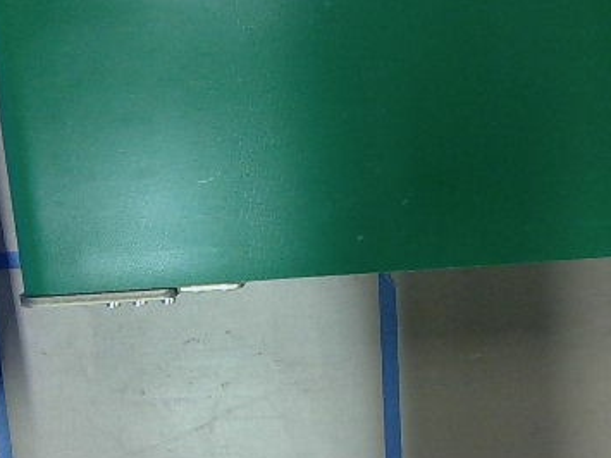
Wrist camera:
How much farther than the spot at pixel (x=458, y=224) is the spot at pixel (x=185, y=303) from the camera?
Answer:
0.09 meters.
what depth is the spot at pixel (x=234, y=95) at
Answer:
0.39 meters or so.
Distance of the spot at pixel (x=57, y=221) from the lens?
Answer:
It's about 0.40 meters away.
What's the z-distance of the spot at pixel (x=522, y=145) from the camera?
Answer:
I'd estimate 0.39 meters.
